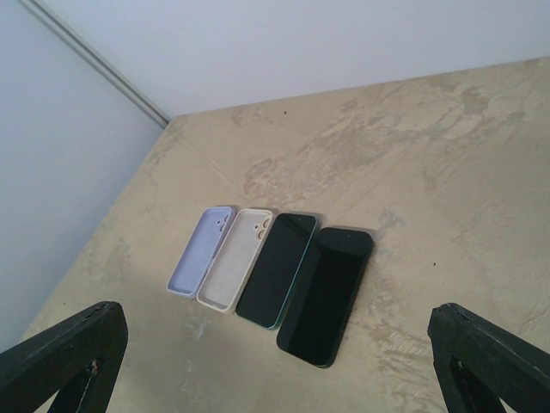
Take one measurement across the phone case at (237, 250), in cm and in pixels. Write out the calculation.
Real span ~ 15.3 cm
Edge pixels: (212, 308), (256, 209)
Span in the image = sqrt((256 - 212)**2 + (308 - 209)**2) = 108 px
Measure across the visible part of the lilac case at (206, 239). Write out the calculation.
Real span ~ 15.2 cm
Edge pixels: (179, 294), (222, 207)
Span in the image = sqrt((222 - 179)**2 + (294 - 207)**2) = 97 px
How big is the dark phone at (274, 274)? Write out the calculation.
Real span ~ 14.4 cm
Edge pixels: (254, 321), (300, 214)
Span in the image = sqrt((300 - 254)**2 + (321 - 214)**2) = 116 px
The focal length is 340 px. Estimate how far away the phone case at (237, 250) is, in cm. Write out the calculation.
Depth = focal length * real span / span in the image = 340 * 15.3 / 108 = 48.2 cm
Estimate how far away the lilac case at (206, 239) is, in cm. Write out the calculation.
Depth = focal length * real span / span in the image = 340 * 15.2 / 97 = 53.3 cm
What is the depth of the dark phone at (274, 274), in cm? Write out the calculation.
Depth = focal length * real span / span in the image = 340 * 14.4 / 116 = 42.2 cm
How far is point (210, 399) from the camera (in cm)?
37.8
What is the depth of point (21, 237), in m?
0.76
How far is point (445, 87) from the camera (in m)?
0.43
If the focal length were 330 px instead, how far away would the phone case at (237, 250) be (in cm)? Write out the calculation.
Depth = focal length * real span / span in the image = 330 * 15.3 / 108 = 46.8 cm
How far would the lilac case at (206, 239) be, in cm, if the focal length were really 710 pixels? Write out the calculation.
Depth = focal length * real span / span in the image = 710 * 15.2 / 97 = 111.3 cm
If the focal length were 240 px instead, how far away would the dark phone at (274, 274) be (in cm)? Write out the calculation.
Depth = focal length * real span / span in the image = 240 * 14.4 / 116 = 29.8 cm
